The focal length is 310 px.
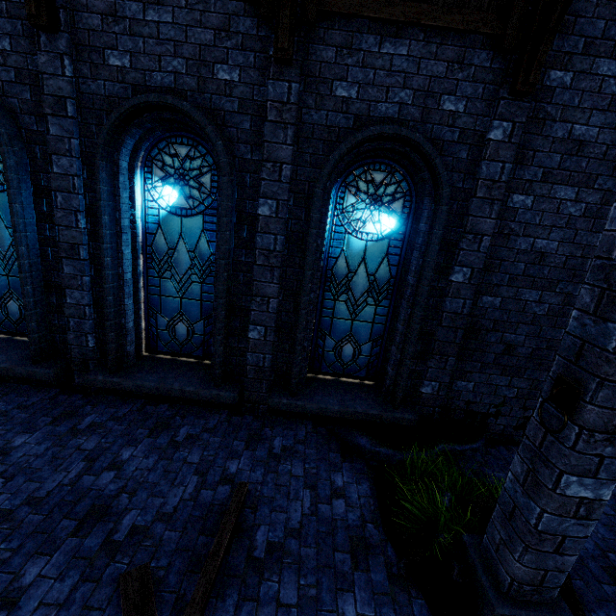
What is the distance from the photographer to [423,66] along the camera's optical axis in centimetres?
396

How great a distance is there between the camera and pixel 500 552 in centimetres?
284

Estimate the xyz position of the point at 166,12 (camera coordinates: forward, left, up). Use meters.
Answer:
(3.87, 1.78, 3.72)

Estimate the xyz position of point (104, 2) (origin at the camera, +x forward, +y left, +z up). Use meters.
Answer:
(3.86, 2.55, 3.83)

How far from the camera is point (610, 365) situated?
2.10 m

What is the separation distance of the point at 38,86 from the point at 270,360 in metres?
4.99

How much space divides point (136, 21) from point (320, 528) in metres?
6.67

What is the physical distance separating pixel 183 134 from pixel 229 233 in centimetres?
170

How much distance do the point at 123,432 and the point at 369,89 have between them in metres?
6.03

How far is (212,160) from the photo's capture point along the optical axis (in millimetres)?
4703

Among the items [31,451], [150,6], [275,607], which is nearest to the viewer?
[275,607]

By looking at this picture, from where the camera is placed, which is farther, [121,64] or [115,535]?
[121,64]

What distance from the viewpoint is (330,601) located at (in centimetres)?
297

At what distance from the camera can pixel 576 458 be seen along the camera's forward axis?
7.54 feet

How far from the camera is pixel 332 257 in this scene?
5.08 m

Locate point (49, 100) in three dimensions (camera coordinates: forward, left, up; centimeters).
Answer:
(412, 346, 278)

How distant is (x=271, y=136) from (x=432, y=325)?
3699 mm

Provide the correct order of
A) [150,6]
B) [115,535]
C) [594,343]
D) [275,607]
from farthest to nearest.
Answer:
1. [150,6]
2. [115,535]
3. [275,607]
4. [594,343]

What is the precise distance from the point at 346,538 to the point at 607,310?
3436mm

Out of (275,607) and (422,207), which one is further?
(422,207)

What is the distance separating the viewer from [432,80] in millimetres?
4000

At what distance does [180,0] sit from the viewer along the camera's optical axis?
383 cm

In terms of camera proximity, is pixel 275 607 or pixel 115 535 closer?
pixel 275 607
